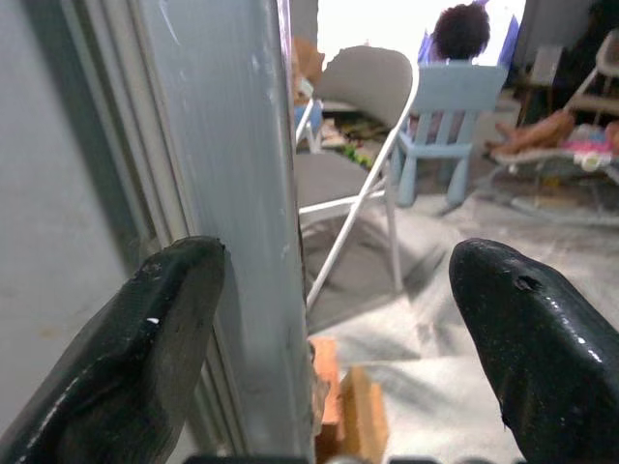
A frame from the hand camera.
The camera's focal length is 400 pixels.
<question>What's the distance to the spot at (134, 137) from the camera position, in cm? Round it. Just the number.</question>
<answer>9</answer>
<question>Estimate how far the spot at (363, 327) lies from the spot at (216, 97) in the physical scene. Report lengths in cm. Round it. Just the number.</question>
<answer>105</answer>
<question>Give me the range from the camera to the spot at (390, 333). Report lengths in cm. Round it. Just the number.</question>
<answer>108</answer>
<question>Along the viewing direction, how far away is the spot at (363, 327), in cm? Round it. Just the number.</question>
<answer>110</answer>
<question>The spot at (134, 137) from the spot at (428, 362), distance, in cm? Round it. Just the number.</question>
<answer>106</answer>
<question>How far away from the viewer does the spot at (145, 136) sit, in cm? Round it. Just the number.</question>
<answer>9</answer>
